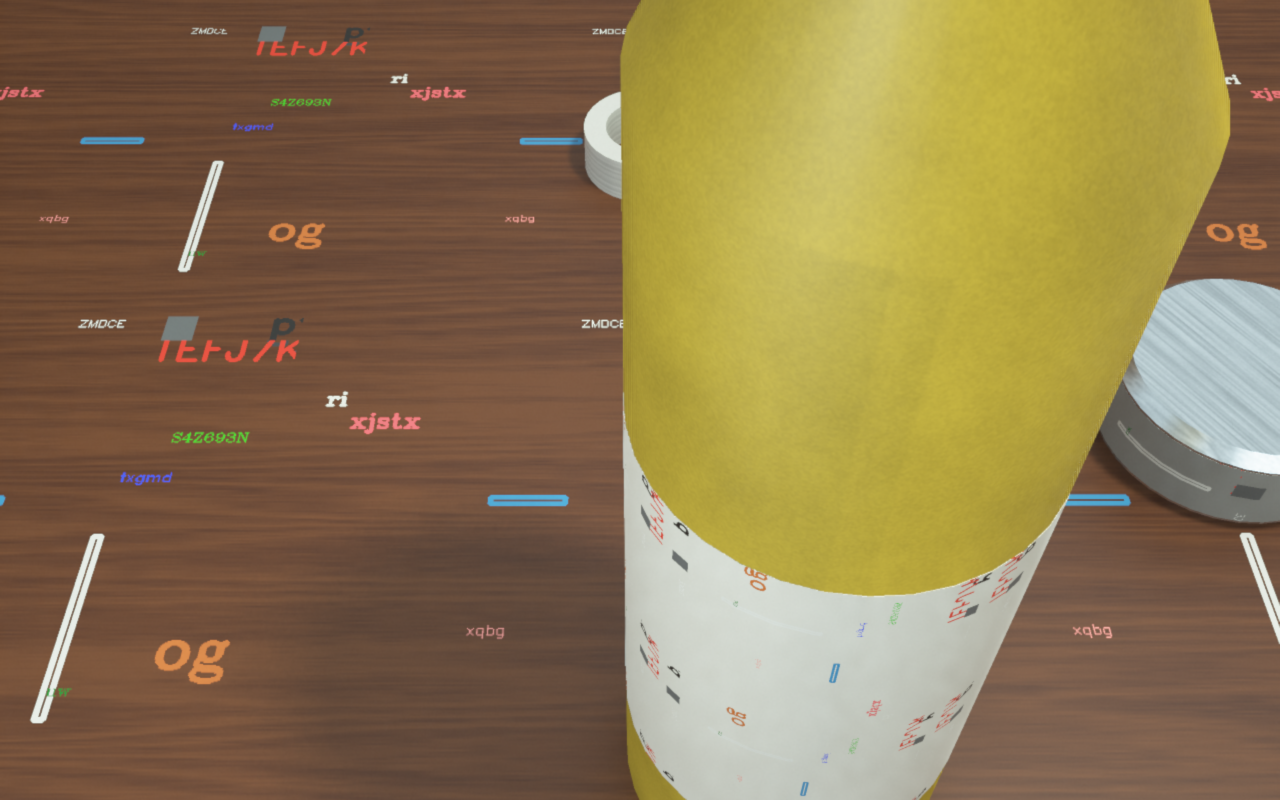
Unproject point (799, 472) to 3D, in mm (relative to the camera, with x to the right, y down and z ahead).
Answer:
(25, 11, 194)

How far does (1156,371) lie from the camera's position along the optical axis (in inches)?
16.10

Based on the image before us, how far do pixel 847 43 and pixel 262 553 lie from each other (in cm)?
30.7

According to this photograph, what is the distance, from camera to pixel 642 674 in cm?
29.3

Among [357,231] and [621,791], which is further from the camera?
[357,231]

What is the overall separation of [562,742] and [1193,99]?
0.26 meters

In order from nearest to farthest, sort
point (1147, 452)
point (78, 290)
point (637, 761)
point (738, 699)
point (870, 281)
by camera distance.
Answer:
point (870, 281) < point (738, 699) < point (637, 761) < point (1147, 452) < point (78, 290)

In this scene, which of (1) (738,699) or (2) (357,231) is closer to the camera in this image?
(1) (738,699)

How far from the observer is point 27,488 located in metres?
0.42

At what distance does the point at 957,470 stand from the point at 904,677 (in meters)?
0.07

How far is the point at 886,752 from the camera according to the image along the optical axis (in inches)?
10.62

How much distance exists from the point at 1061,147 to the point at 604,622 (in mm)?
264

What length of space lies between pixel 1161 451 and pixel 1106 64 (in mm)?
283

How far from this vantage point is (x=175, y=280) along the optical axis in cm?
48.3

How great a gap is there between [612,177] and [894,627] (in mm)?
316

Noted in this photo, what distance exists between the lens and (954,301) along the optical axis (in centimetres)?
16.1

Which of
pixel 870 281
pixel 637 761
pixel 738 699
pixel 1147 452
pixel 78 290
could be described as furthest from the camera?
pixel 78 290

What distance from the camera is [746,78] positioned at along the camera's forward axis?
159 mm

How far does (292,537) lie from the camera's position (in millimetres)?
408

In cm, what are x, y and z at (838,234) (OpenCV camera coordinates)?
(2.5, -2.1, 15.8)

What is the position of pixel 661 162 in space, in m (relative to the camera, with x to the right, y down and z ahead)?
(0.003, -0.032, 0.172)

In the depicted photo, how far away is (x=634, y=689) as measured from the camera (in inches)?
12.14
